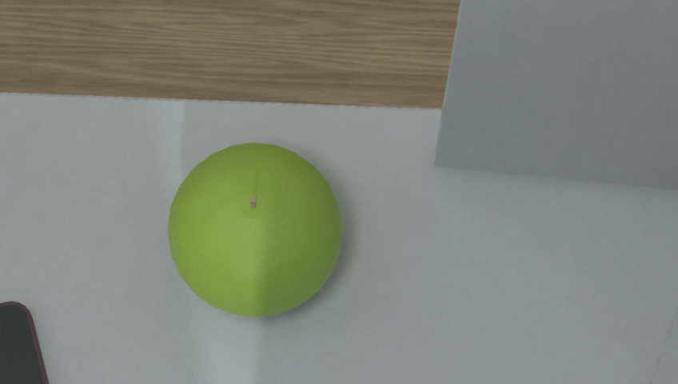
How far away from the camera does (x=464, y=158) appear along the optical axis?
1126 mm

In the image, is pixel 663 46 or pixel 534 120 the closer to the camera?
pixel 663 46

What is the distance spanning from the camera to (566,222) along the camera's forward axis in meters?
1.14

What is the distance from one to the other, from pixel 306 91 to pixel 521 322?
0.72 metres

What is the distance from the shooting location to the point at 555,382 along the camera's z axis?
3.656ft

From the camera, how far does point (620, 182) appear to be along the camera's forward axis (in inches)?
44.86

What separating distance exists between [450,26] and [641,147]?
0.77 meters

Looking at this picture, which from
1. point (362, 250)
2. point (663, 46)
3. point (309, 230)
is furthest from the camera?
point (362, 250)

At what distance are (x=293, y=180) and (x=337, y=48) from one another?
2.537 ft

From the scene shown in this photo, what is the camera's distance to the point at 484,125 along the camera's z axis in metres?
1.08

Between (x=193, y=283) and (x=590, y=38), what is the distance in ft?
0.77

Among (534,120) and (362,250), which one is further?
(362,250)

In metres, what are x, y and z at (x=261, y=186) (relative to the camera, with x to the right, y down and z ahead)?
(-0.036, -0.002, 1.062)

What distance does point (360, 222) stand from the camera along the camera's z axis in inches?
44.77

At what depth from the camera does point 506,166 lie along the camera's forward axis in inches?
44.56

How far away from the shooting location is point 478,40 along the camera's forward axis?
38.40 inches

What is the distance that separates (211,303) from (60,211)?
0.340 feet

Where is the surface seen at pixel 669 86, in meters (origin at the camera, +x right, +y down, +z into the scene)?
(0.145, -0.047, 1.005)

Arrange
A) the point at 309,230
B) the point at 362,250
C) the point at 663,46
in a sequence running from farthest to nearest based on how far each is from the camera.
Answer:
1. the point at 362,250
2. the point at 309,230
3. the point at 663,46

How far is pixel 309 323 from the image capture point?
44.14 inches

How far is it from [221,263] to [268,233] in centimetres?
2.6

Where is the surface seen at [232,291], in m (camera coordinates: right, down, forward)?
(-0.050, 0.046, 1.066)
